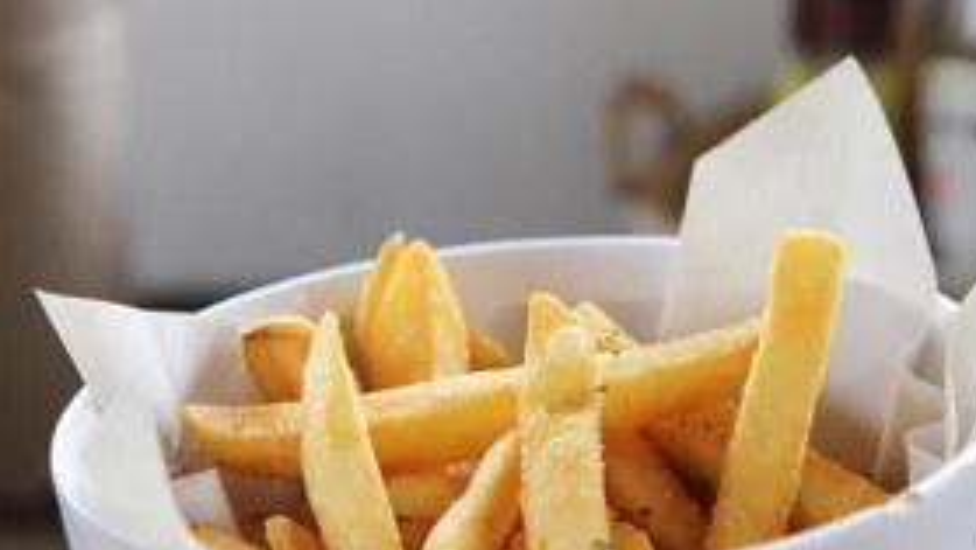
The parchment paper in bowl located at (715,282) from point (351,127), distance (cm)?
Around 41.9 centimetres.
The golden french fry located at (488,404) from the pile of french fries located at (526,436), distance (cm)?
Around 1.7 centimetres.
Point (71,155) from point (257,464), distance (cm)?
Around 24.0 centimetres.
